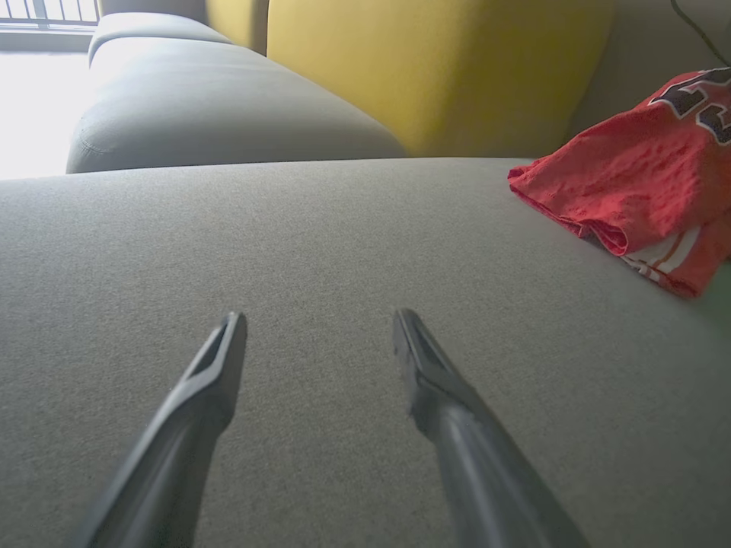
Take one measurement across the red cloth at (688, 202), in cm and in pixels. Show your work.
True span ≈ 15.5 cm
Edges: (635, 107), (721, 261)
Span in the image = sqrt((721 - 635)^2 + (261 - 107)^2) = 176 px
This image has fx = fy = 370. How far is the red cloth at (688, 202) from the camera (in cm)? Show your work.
Depth = focal length * true span / span in the image = 370 * 15.5 / 176 = 32.6 cm
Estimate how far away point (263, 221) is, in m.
0.290
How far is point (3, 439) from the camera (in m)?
0.144
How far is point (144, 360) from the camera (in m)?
0.179
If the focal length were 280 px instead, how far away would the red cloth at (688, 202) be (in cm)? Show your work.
Depth = focal length * true span / span in the image = 280 * 15.5 / 176 = 24.7 cm
